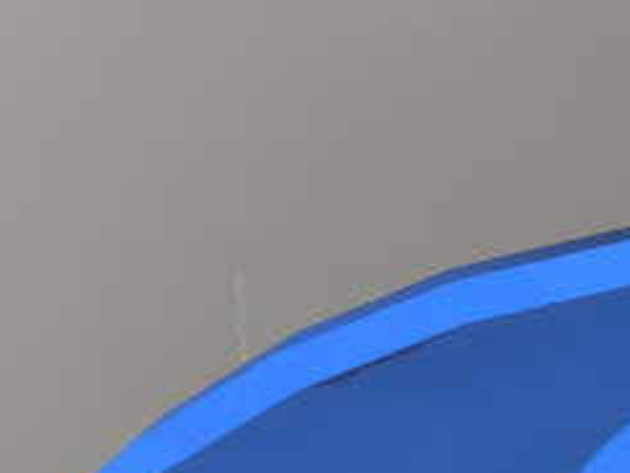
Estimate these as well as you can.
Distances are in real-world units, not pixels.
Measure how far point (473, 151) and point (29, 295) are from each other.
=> 4.3cm.
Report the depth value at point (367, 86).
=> 10.7cm.
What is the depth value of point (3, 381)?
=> 11.8cm.
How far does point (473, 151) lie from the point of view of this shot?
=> 10.9cm.
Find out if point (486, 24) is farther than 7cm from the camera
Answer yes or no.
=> Yes.
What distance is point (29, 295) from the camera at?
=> 11.5cm.
